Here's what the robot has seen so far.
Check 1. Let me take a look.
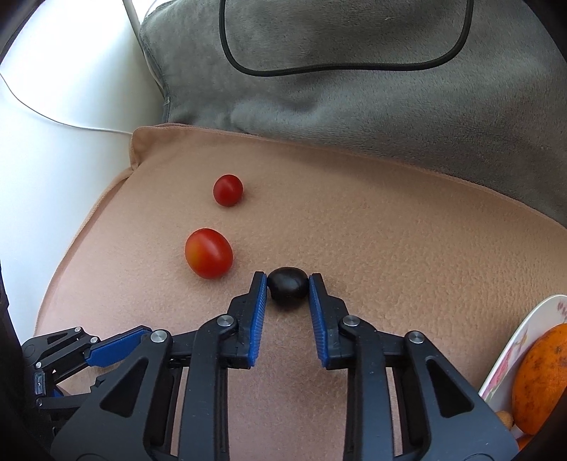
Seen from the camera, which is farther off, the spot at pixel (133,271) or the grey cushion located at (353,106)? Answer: The spot at pixel (133,271)
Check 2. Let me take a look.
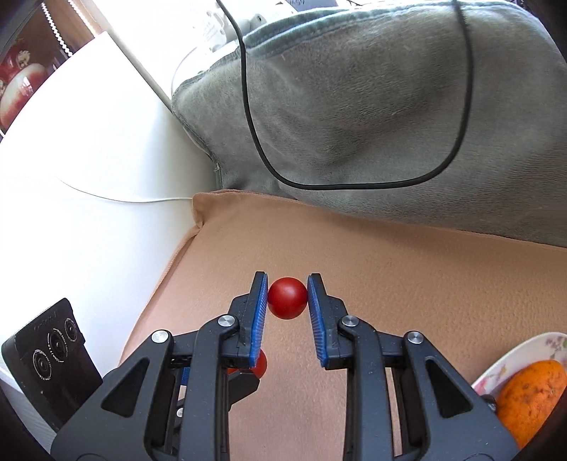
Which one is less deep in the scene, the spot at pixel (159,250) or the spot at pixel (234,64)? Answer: The spot at pixel (234,64)
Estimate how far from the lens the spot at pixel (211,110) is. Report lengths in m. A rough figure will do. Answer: 0.22 m
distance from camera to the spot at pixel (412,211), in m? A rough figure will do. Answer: 0.16 m
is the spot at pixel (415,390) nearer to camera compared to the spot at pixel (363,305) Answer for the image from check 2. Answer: Yes
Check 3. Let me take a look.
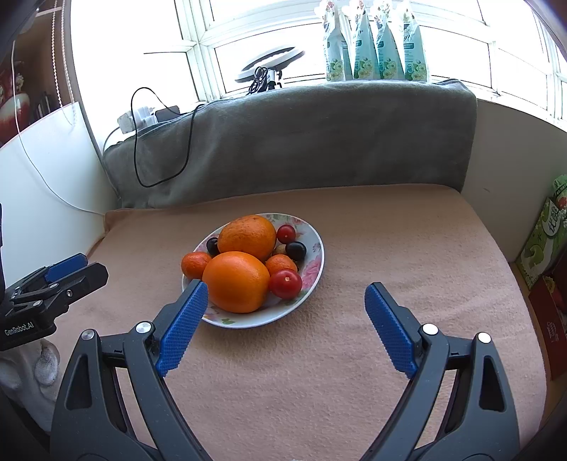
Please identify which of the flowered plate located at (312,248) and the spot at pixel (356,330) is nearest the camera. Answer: The spot at pixel (356,330)
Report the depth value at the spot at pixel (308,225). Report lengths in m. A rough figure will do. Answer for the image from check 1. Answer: 0.15 m
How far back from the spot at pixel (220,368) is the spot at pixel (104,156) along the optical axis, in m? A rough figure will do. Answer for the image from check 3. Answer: 0.24 m
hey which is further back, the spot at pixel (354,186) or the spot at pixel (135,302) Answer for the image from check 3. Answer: The spot at pixel (354,186)
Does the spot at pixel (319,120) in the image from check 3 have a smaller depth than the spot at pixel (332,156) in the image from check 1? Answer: No
